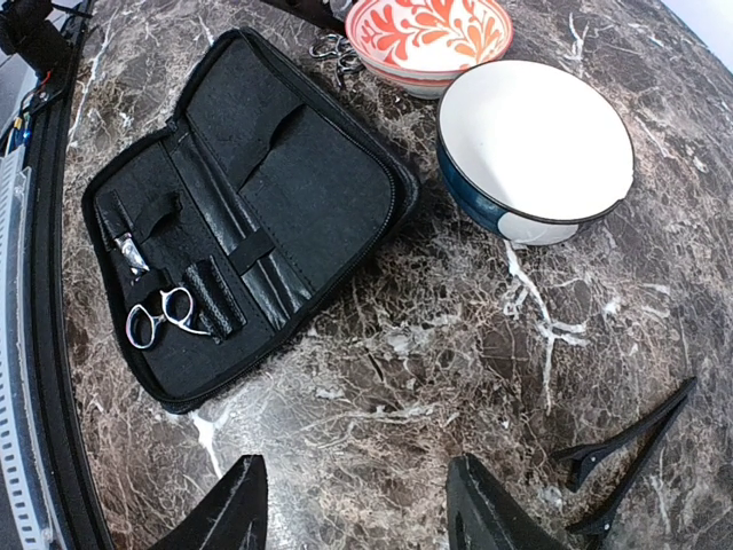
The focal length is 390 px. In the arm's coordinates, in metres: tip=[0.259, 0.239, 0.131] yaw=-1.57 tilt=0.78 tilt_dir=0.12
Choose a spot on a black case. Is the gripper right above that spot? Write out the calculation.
Black case: at (255, 201)
Spot straight below the gripper: (382, 437)
Gap right in the image ≈ -0.077 m
Gap up in the image ≈ 0.143 m
Image right, in the arm's axes = (cos(yaw), sin(yaw)) = (cos(-1.57), sin(-1.57)) = (0.001, -1.000)
Image up, in the arm's axes = (-sin(yaw), cos(yaw)) = (1.000, 0.001)
Move = gap right × image right + gap up × image up = -0.077 × (0.001, -1.000) + 0.143 × (1.000, 0.001) = (0.143, 0.077) m
New position = tip + move = (0.259, 0.239) + (0.143, 0.077) = (0.402, 0.316) m
Length of the move = √(0.143² + 0.077²) = 0.162 m
Lined up (within 0.02 m)? 0.162 ≥ 0.02, so no
